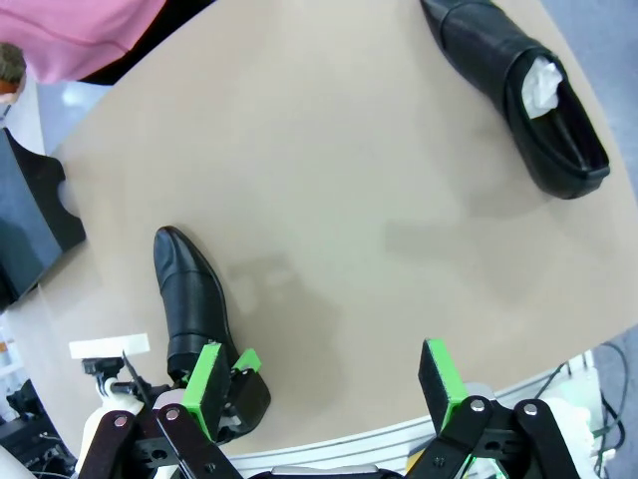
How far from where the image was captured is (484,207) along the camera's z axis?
34.7 centimetres

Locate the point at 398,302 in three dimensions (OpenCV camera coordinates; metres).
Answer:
(0.086, 0.061, 0.386)

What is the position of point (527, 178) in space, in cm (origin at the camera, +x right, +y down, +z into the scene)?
(21.7, -7.2, 32.9)

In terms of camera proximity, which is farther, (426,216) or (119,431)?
(426,216)

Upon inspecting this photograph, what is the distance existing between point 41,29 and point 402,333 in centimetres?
71.8

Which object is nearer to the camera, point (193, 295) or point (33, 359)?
point (193, 295)

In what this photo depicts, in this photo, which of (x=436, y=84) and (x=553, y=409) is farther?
(x=553, y=409)

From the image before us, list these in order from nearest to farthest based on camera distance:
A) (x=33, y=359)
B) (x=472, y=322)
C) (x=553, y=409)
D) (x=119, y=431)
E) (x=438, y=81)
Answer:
(x=119, y=431) < (x=438, y=81) < (x=472, y=322) < (x=553, y=409) < (x=33, y=359)

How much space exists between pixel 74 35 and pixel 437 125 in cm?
59.5

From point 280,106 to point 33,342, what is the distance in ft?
2.46

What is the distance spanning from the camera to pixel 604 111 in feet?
3.05

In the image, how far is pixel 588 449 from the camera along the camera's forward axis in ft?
1.23

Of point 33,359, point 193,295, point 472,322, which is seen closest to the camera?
point 472,322

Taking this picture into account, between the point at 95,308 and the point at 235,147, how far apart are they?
37.5 centimetres

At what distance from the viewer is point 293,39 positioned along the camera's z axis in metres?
0.38

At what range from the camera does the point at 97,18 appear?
436 mm

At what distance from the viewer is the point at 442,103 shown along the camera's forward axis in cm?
34.4

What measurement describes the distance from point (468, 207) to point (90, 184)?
1.783 feet

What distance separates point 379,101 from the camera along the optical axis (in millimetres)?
362

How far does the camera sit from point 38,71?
48.6 centimetres

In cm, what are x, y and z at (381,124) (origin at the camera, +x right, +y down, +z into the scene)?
(6.6, -13.0, 36.5)

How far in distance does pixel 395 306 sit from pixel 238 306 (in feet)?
0.63

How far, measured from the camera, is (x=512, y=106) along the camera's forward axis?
0.26 meters
